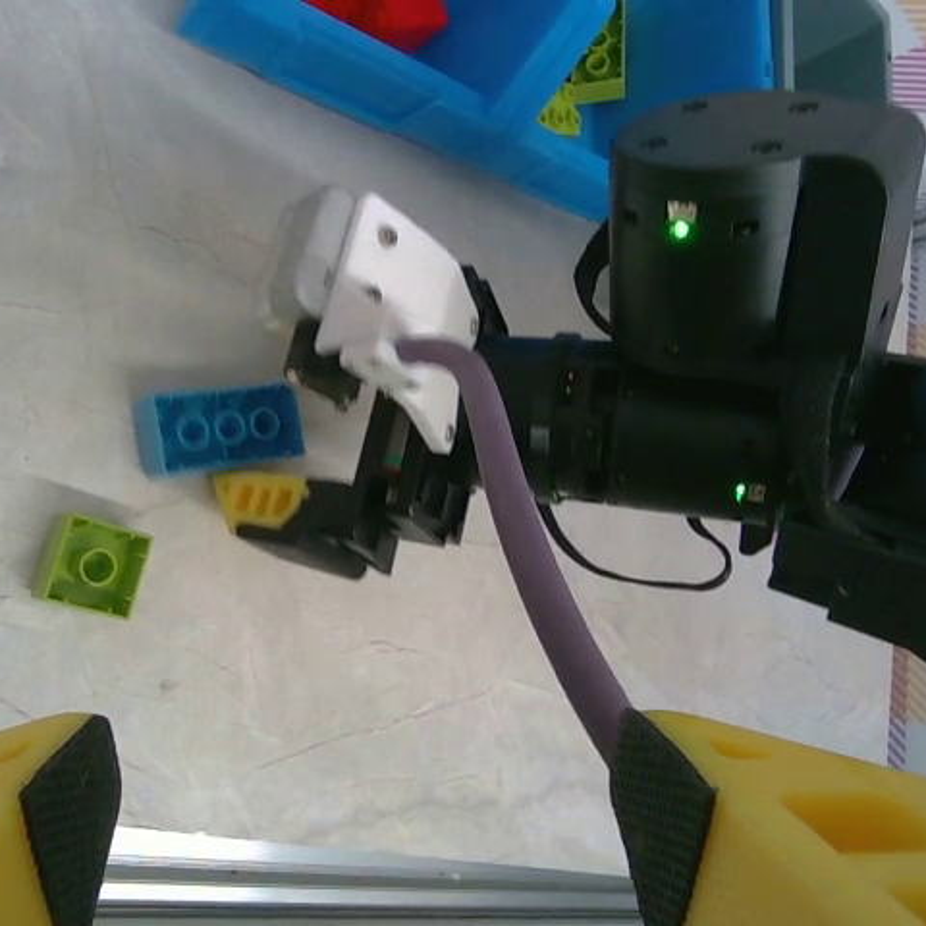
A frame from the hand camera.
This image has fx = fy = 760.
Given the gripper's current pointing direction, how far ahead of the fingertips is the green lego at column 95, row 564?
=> 16.0 centimetres
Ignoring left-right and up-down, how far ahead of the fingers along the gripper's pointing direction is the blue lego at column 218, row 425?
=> 21.2 centimetres
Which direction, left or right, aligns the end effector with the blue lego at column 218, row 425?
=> Left
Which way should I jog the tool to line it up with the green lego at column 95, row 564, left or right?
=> Left
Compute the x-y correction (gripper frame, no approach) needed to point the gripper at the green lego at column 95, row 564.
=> Left 9.5 centimetres and down 7.8 centimetres
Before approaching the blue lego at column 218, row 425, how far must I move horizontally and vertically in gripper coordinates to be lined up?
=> Left 5.6 centimetres and down 4.6 centimetres
